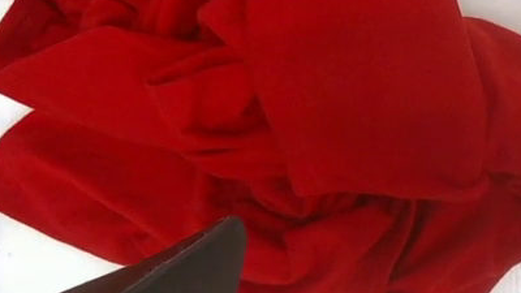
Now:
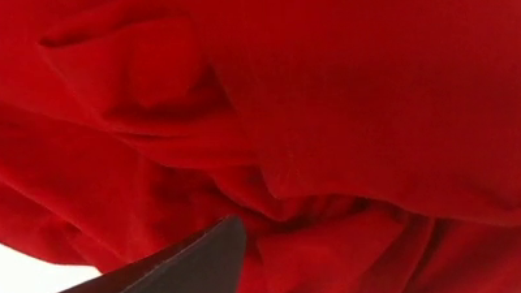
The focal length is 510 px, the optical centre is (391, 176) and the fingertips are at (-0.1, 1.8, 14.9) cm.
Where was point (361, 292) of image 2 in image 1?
[361, 271]
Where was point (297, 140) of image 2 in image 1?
[313, 149]
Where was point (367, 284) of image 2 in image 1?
[366, 265]
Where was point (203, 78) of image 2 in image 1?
[250, 106]
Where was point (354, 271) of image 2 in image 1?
[356, 254]
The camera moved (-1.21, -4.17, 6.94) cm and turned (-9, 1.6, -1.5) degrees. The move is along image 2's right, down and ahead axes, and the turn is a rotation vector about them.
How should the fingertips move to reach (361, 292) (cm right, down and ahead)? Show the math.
Same point in image 1: (361, 271)
Lens distortion: small
Corrected for the turn = (361, 271) rotated by (9, -1.6, 1.5) degrees = (346, 189)
Parallax in y = 189 - 292 = -103 px
Pixels from centre = 189 - 176 = 13 px
Depth = (focal length * move down - pixels from centre * move ahead) / parallax = (510 * (-4.17) - 13 * 6.94) / (-103) = (-2126.7 - 90.22) / (-103) = -2216.92 / (-103) = 21.5 cm
Right of the camera = (x - centre x) * depth / focal length = (361 - 391) * 21.5 / 510 = -1.3 cm
Down from the camera = (y - centre y) * depth / focal length = (292 - 176) * 21.5 / 510 = 4.9 cm
Offset = (right, down, depth) - fingertips = (-1.3, 4.9, 21.5) - (-0.1, 1.8, 14.9) = (-1.2, 3.1, 6.6) cm
If I closed now, would that point be between the fingertips? no
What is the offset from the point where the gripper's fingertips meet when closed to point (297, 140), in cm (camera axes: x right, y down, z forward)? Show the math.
Same point in image 1: (313, 149)
Lens distortion: small
Corrected for the turn = (313, 149) rotated by (9, -1.6, 1.5) degrees = (298, 65)
Parallax in y = 65 - 140 = -75 px
Pixels from centre = 65 - 176 = -111 px
Depth = (focal length * move down - pixels from centre * move ahead) / parallax = (510 * (-4.17) - (-111) * 6.94) / (-75) = (-2126.7 - (-770.34)) / (-75) = -1356.36 / (-75) = 18.1 cm
Right of the camera = (x - centre x) * depth / focal length = (297 - 391) * 18.1 / 510 = -3.3 cm
Down from the camera = (y - centre y) * depth / focal length = (140 - 176) * 18.1 / 510 = -1.3 cm
Offset = (right, down, depth) - fingertips = (-3.3, -1.3, 18.1) - (-0.1, 1.8, 14.9) = (-3.2, -3.1, 3.2) cm
If I closed now, would that point be between the fingertips? no
